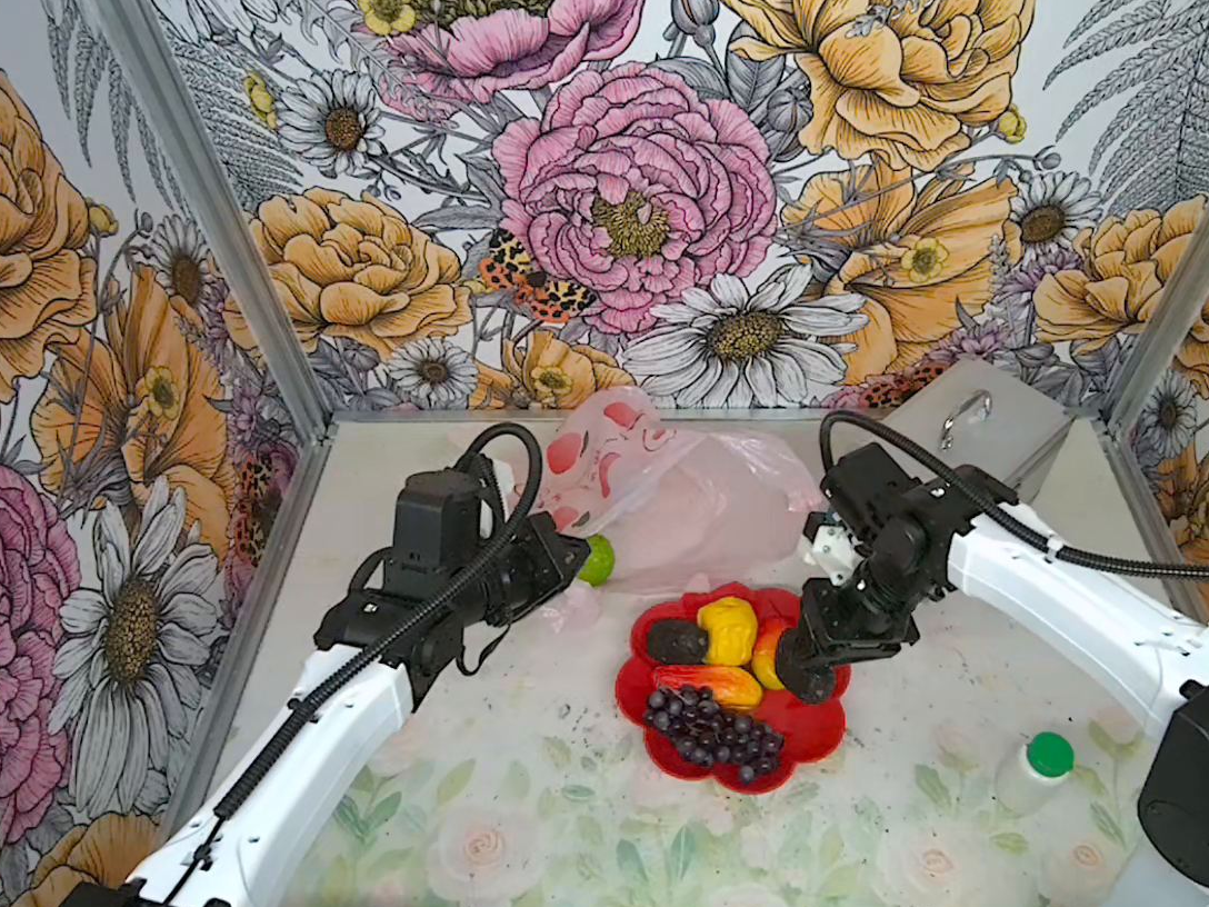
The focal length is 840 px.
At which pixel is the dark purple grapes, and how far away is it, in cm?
(702, 729), 87.6 cm
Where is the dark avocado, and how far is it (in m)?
(675, 643), 0.909 m
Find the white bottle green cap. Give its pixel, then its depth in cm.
(1036, 770), 80.4 cm
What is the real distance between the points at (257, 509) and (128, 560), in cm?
27.1
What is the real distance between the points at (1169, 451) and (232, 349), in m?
1.265
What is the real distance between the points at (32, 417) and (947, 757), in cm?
93.8
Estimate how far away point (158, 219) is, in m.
0.921
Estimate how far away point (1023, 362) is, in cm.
123.4
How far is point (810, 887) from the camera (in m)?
0.827
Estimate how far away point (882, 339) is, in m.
1.190
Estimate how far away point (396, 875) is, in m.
0.832
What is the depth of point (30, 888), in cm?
72.8
